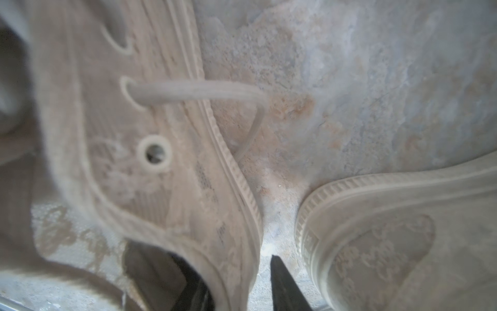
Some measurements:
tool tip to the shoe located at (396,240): 3in.
